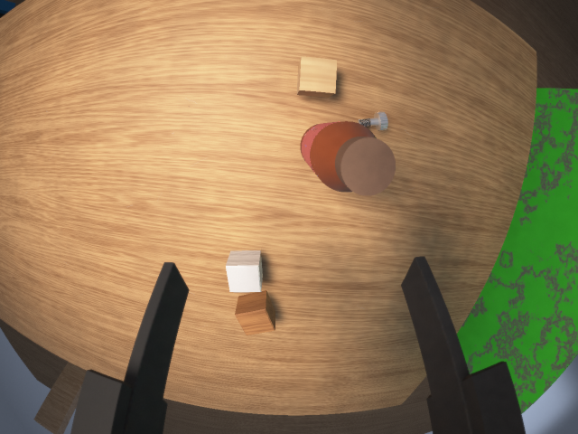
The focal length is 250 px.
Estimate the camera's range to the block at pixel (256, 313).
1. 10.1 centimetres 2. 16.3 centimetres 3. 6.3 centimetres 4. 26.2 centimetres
4.
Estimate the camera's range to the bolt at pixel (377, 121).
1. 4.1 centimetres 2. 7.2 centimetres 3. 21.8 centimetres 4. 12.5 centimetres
3.
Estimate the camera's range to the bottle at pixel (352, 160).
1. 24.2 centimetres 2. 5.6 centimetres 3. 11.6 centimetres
3.
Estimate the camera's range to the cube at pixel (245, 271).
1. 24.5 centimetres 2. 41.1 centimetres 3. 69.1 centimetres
1.
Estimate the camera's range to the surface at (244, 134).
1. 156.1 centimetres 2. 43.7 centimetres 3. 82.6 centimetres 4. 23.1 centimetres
4.
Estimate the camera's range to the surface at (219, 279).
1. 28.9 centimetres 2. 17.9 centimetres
1.
